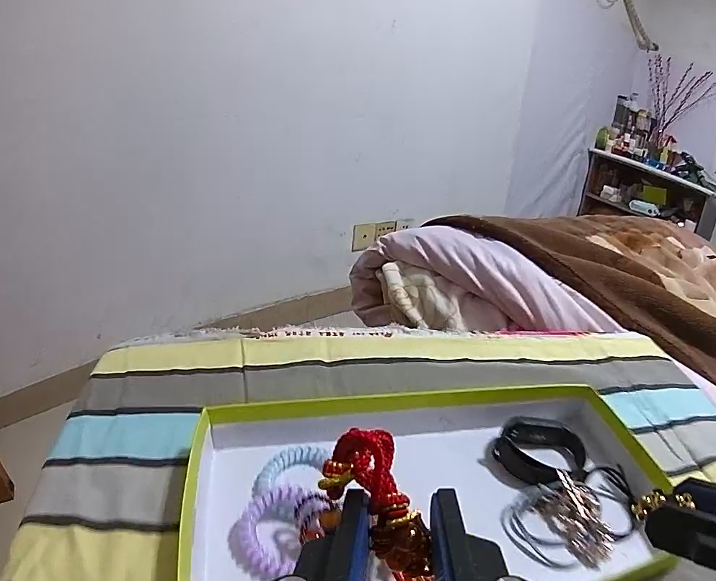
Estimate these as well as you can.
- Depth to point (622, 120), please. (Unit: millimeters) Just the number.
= 2134
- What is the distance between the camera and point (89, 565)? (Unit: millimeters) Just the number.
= 171
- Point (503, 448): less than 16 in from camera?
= Yep
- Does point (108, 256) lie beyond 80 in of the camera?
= Nope
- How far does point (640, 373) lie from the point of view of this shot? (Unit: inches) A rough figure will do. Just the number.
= 15
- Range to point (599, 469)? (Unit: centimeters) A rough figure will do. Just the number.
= 23
